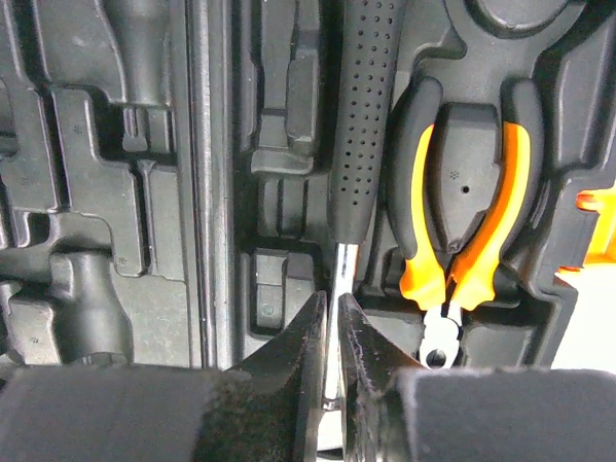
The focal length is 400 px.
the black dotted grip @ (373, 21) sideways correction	right by 0.6 inches
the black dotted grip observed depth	5.3 inches
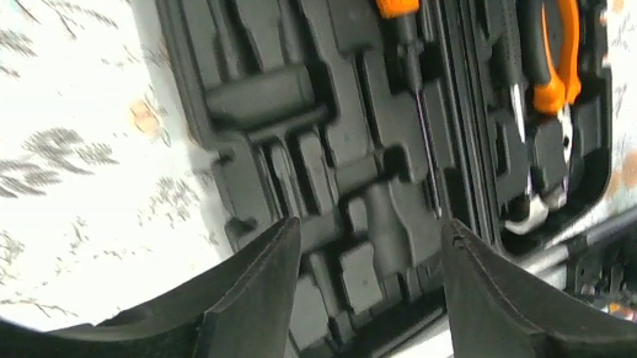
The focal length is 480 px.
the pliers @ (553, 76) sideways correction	right by 4.9 inches
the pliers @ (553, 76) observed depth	12.9 inches
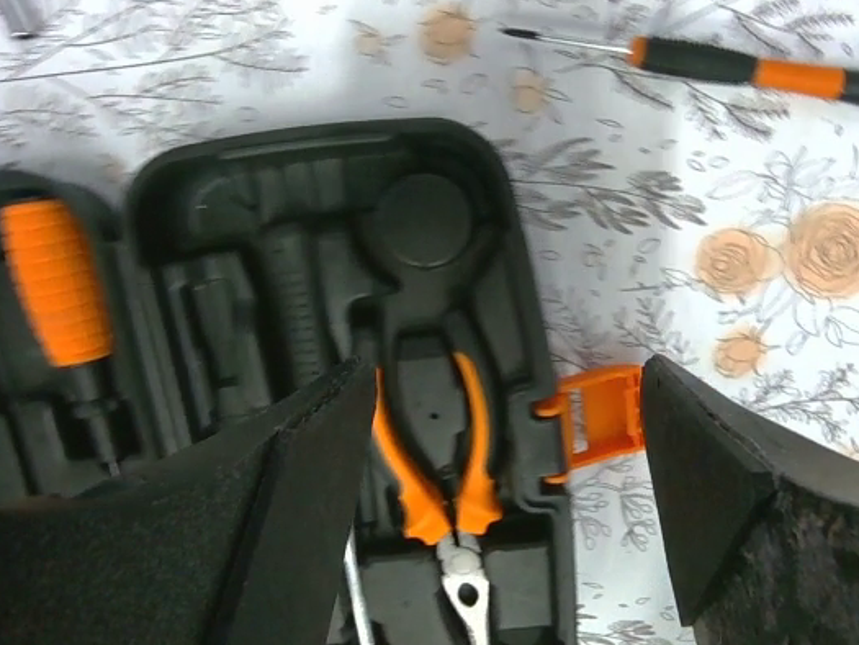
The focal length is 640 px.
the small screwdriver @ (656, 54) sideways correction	right by 2.1 inches
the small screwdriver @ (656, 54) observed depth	9.1 inches
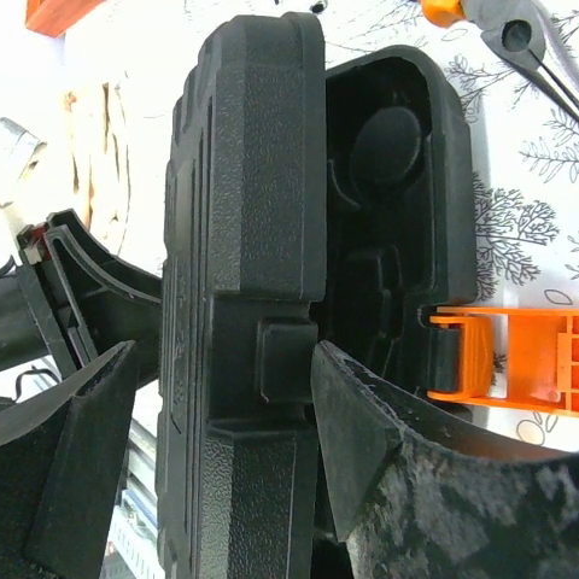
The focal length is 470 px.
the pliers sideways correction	right by 4.3 inches
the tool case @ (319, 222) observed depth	5.5 inches
